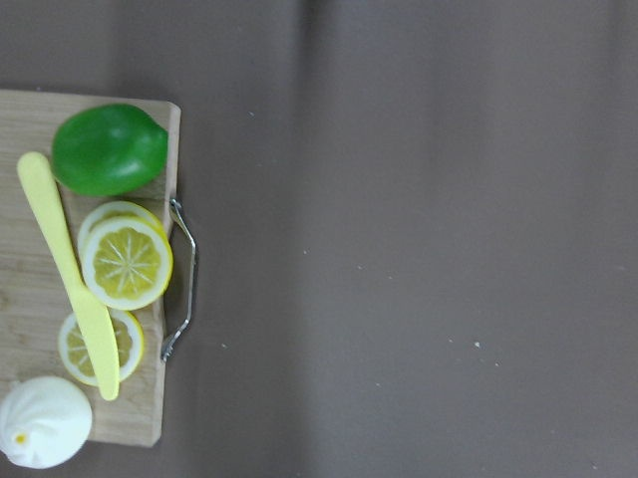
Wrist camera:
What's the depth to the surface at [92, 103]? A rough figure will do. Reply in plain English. Measured from the camera, the surface at [92, 103] is 0.30 meters away.
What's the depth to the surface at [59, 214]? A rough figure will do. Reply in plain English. Measured from the camera, the surface at [59, 214] is 0.30 meters away.
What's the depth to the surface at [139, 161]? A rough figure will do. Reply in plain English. Measured from the camera, the surface at [139, 161] is 0.26 meters away.
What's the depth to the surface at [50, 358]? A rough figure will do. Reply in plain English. Measured from the camera, the surface at [50, 358] is 0.32 meters away.
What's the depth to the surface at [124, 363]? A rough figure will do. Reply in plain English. Measured from the camera, the surface at [124, 363] is 0.31 meters away.
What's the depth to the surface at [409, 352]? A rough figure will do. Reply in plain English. Measured from the camera, the surface at [409, 352] is 0.32 meters away.
